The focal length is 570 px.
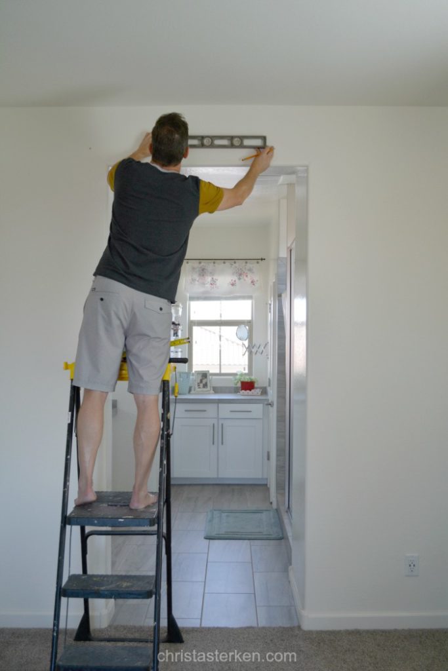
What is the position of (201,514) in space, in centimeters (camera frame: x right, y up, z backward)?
(-20, -157, -504)

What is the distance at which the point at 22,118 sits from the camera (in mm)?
3014

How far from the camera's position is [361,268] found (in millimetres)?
3025

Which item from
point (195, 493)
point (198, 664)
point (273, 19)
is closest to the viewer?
point (273, 19)

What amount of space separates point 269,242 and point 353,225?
11.6ft

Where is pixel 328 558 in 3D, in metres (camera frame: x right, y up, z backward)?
(0.54, -1.16, -2.99)

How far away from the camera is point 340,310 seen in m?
3.02

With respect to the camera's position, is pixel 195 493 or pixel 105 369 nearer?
pixel 105 369

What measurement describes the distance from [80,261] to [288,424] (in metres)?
2.46

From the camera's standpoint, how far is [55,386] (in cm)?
302

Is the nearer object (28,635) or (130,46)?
(130,46)

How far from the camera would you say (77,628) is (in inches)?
117

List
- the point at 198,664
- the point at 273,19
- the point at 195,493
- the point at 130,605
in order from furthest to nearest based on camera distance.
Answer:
the point at 195,493 > the point at 130,605 > the point at 198,664 > the point at 273,19

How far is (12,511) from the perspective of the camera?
118 inches

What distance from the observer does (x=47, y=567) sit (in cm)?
299

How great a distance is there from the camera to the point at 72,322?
9.91 feet

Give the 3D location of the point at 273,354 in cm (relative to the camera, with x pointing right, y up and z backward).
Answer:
(46, -18, -526)

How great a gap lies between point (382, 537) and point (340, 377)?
87cm

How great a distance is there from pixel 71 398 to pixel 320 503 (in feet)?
4.82

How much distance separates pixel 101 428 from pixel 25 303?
3.52 feet

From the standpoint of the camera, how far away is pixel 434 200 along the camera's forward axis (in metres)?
3.02

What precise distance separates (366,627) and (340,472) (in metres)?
0.81
